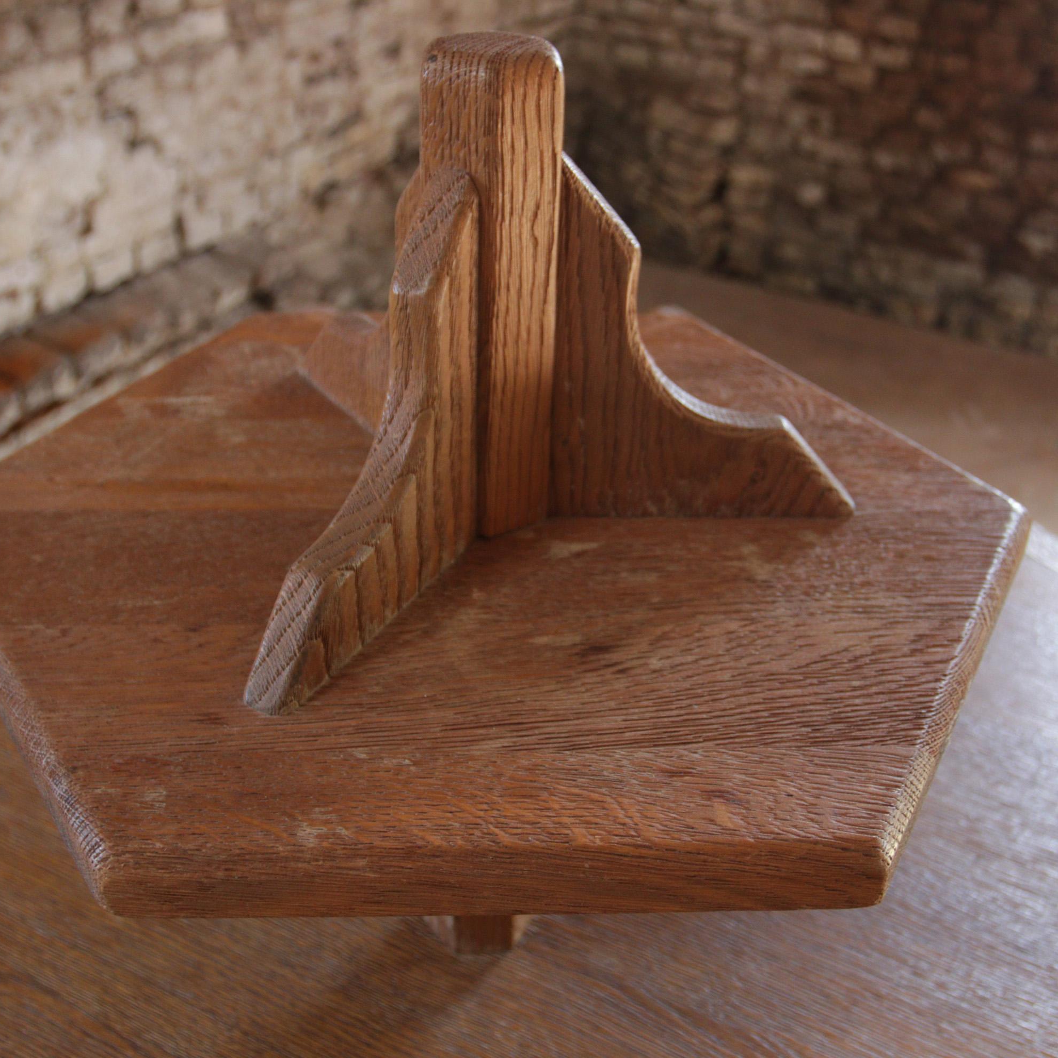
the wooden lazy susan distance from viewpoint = 29.4 in
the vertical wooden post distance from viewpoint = 28.3 in
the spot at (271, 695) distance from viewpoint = 26.6 in
